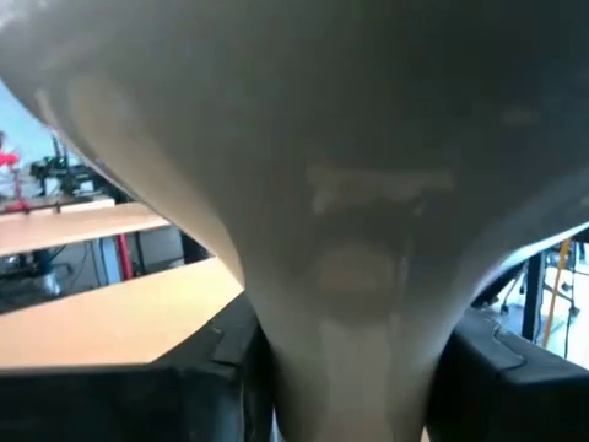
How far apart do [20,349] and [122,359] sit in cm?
24.4

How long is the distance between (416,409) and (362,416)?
0.037 feet

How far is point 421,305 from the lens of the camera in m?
0.06

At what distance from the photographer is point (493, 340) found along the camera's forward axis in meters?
0.07

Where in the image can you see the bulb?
[329,184]

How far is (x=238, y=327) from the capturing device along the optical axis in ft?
0.24

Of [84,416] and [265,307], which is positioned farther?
[265,307]

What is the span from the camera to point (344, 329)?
6.2 centimetres

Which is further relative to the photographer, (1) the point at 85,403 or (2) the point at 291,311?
(2) the point at 291,311

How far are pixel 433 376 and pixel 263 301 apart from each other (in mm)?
37

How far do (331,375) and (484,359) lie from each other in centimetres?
2.5

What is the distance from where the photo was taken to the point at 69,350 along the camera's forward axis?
32.02 inches

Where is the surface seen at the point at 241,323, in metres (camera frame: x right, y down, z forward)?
(-0.010, 0.019, 0.075)

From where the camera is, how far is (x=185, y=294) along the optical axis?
1055 millimetres

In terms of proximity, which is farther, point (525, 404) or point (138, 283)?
point (138, 283)

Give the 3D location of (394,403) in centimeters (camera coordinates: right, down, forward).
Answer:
(1.8, 3.3, 7.0)

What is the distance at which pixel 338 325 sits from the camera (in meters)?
0.06

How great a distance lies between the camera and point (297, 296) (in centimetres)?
6.1
